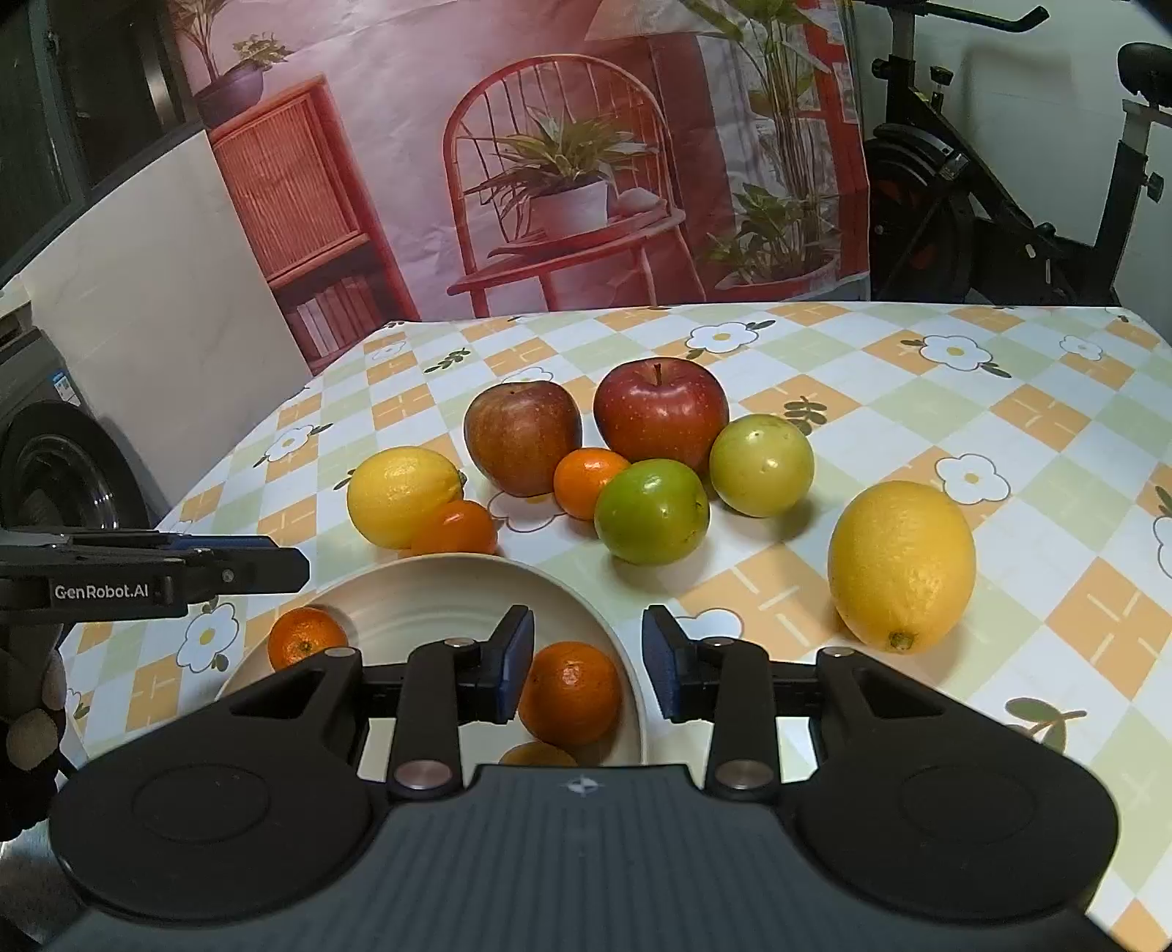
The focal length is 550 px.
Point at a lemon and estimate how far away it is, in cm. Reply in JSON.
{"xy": [901, 567], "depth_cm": 15.1}
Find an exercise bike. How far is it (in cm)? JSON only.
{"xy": [934, 249], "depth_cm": 99.6}
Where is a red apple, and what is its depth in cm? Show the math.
Pixel: (657, 408)
Edges: (594, 400), (727, 421)
Span in the image = √((727 - 594)² + (421 - 400)²) = 135 px
Physical span ≈ 6.7 cm
Depth = focal length × physical span / span in the image = 550 × 6.7 / 135 = 27.3 cm
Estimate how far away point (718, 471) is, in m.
0.241
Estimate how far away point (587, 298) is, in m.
0.969
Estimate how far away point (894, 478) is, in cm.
24.2
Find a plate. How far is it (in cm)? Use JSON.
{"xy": [401, 606], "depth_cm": 24.3}
